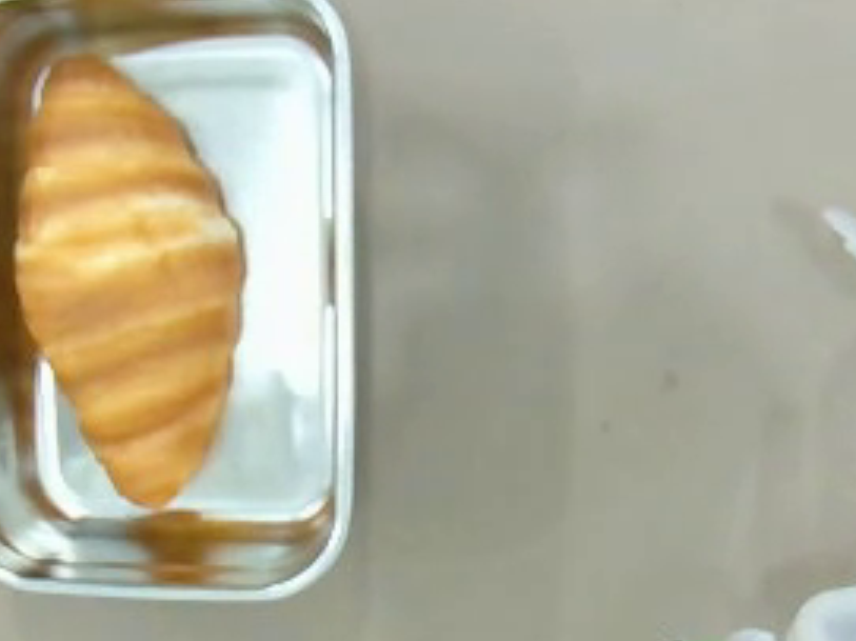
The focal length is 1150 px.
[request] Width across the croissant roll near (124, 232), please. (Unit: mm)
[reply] 70 mm
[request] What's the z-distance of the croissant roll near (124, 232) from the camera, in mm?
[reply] 336 mm
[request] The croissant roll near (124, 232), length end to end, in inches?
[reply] 5.3 in
